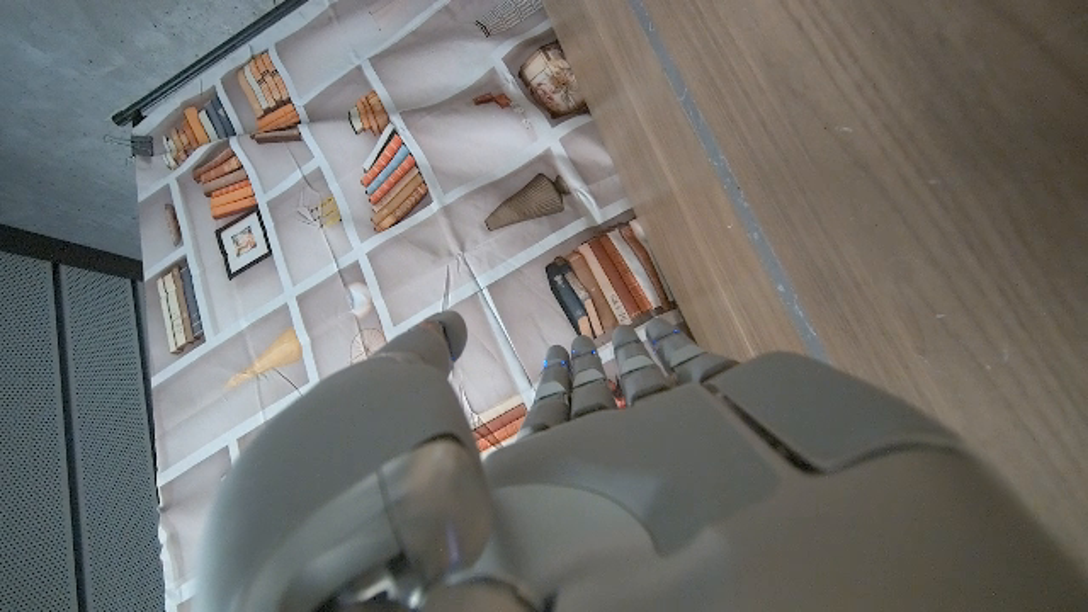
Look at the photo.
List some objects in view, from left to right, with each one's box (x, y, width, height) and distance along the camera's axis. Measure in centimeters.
1. grey perforated metal panel: [60, 267, 103, 345]; 103.6 cm
2. black metal rod: [112, 0, 196, 126]; 84.6 cm
3. bookshelf print fabric backdrop: [136, 0, 496, 609]; 66.8 cm

